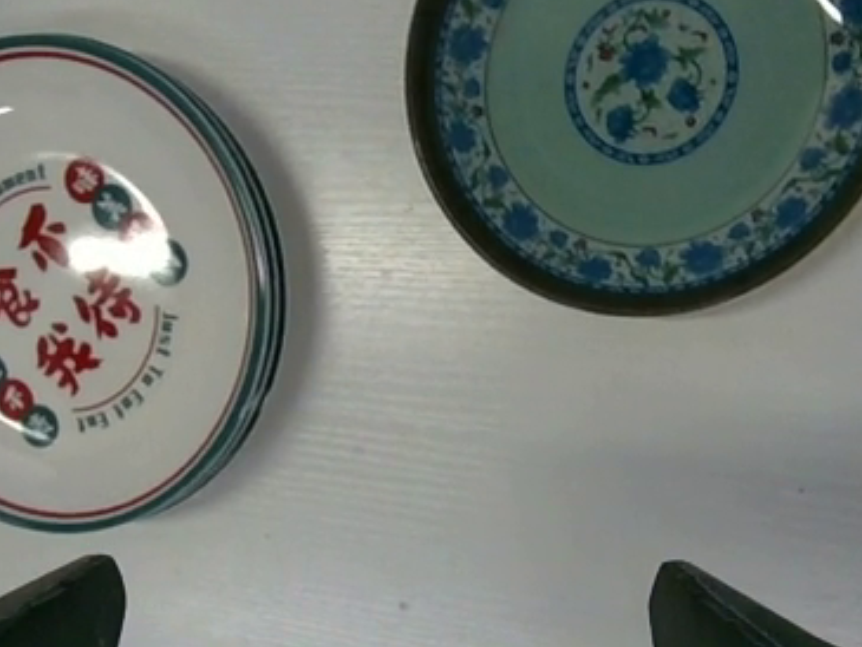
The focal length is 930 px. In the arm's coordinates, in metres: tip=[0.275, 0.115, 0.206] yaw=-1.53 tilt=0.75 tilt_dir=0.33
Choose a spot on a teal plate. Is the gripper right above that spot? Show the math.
Teal plate: pixel (657, 88)
Going straight down, the gripper lands at: (543, 434)
Gap right in the picture ≈ 0.037 m
Gap up in the picture ≈ 0.114 m
Picture right, in the arm's axes = (cos(yaw), sin(yaw)) = (cos(-1.53), sin(-1.53)) = (0.041, -0.999)
Picture up, in the arm's axes = (-sin(yaw), cos(yaw)) = (0.999, 0.041)
Move = gap right × picture right + gap up × picture up = 0.037 × (0.041, -0.999) + 0.114 × (0.999, 0.041) = (0.115, -0.032) m
New position = tip + move = (0.275, 0.115) + (0.115, -0.032) = (0.390, 0.083) m
Distance to move = √(0.115² + (-0.032)²) = 0.119 m
Lined up (within 0.02 m)? 0.119 ≥ 0.02, so no
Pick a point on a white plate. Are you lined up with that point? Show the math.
White plate: pixel (53, 253)
Going straight down, the gripper lands at: (543, 434)
Gap right in the picture ≈ -0.183 m
Gap up in the picture ≈ 0.066 m
Picture right, in the arm's axes = (cos(yaw), sin(yaw)) = (cos(-1.53), sin(-1.53)) = (0.041, -0.999)
Picture up, in the arm's axes = (-sin(yaw), cos(yaw)) = (0.999, 0.041)
Move = gap right × picture right + gap up × picture up = -0.183 × (0.041, -0.999) + 0.066 × (0.999, 0.041) = (0.058, 0.186) m
New position = tip + move = (0.275, 0.115) + (0.058, 0.186) = (0.333, 0.301) m
Distance to move = √(0.058² + 0.186²) = 0.195 m
Lined up (within 0.02 m)? 0.195 ≥ 0.02, so no
